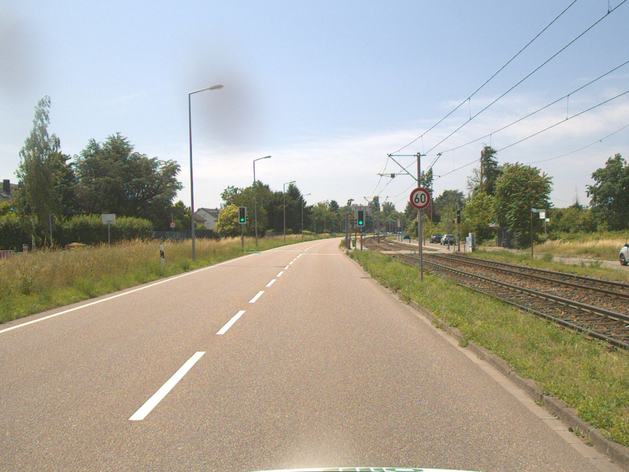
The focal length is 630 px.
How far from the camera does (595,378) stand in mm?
5986

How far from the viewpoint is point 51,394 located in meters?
5.99

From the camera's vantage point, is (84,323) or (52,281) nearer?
(84,323)

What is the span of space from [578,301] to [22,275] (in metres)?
13.4

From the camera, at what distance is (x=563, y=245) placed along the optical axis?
161 ft

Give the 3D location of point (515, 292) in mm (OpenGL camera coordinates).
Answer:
(5974, -1614, -18648)

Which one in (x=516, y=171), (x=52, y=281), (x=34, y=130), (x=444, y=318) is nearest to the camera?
(x=444, y=318)

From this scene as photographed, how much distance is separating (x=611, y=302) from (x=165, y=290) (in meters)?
11.4

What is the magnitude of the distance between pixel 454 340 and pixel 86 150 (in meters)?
69.8

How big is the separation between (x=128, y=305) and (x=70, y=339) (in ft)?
14.5

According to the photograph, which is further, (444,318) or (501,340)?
(444,318)

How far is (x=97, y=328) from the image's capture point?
10226mm

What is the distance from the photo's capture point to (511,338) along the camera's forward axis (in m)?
8.20

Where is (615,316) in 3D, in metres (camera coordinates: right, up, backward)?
(6.38, -1.63, -13.24)

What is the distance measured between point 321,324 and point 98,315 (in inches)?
169

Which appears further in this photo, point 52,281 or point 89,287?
point 52,281

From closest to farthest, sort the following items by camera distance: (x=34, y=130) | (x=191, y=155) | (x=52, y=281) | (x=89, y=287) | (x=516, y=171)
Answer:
1. (x=89, y=287)
2. (x=52, y=281)
3. (x=191, y=155)
4. (x=34, y=130)
5. (x=516, y=171)

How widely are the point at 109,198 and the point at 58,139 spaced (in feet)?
66.0

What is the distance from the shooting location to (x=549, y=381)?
5927mm

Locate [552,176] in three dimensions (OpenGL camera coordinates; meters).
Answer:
(23.27, 5.59, -61.32)

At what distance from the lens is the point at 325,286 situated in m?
18.2

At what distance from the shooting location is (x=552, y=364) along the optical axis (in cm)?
671

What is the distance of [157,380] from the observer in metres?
6.52
